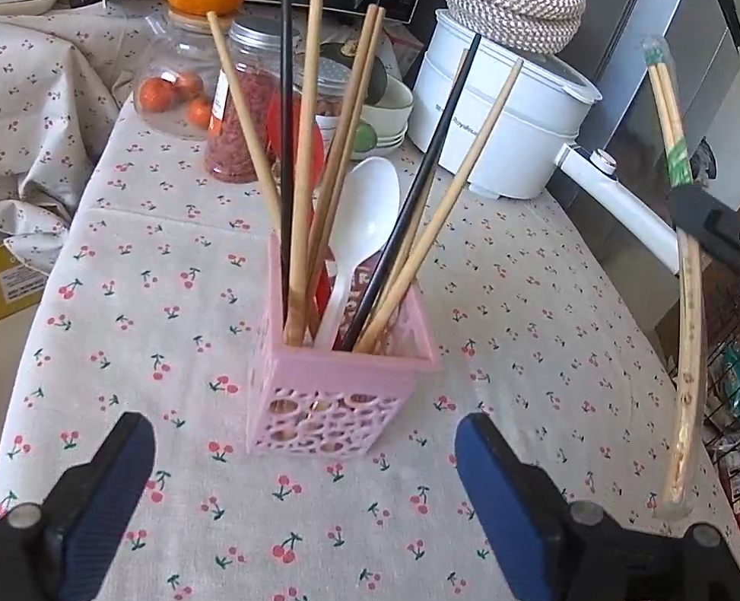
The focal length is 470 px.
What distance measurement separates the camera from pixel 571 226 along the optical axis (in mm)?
612

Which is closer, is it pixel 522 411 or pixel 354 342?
pixel 354 342

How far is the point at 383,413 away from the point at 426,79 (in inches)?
17.65

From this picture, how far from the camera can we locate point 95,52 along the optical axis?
0.428 m

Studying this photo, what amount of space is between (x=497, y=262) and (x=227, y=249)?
0.903ft

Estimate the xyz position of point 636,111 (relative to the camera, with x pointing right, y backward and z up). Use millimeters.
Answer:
(435, -616, 293)

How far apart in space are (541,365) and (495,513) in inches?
12.48

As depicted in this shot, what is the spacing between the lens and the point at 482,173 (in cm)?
53.9

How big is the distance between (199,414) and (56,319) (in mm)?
115

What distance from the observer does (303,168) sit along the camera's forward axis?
20.3 cm

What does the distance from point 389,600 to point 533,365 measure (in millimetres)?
237

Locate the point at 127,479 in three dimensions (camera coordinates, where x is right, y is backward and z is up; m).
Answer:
(-0.053, -0.088, -0.041)

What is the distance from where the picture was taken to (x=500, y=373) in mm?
363

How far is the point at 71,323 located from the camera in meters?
0.253

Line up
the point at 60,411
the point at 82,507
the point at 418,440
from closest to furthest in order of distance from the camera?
the point at 82,507
the point at 60,411
the point at 418,440

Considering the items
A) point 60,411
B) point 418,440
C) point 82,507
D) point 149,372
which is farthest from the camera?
point 418,440

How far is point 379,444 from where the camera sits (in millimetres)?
280

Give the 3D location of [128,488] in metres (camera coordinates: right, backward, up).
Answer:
(-0.053, -0.088, -0.043)

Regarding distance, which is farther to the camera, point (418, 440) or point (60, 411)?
point (418, 440)

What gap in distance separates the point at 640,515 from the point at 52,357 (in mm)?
442

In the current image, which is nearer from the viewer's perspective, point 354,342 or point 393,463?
point 354,342

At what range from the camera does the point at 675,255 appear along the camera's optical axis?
46.3cm

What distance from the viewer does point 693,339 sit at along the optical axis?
0.152 meters
